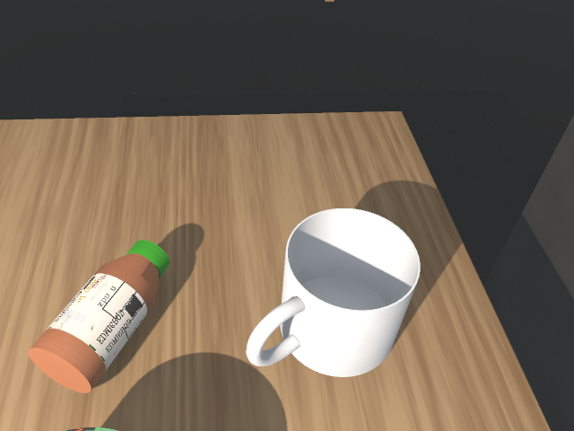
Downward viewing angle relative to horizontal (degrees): 45
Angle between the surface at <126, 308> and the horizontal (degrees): 53
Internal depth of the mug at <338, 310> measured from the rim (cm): 7.4
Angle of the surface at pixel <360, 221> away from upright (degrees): 0
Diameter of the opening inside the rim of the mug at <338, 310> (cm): 8.3
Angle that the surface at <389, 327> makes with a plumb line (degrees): 1
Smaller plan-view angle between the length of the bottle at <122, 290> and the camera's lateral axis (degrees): 67
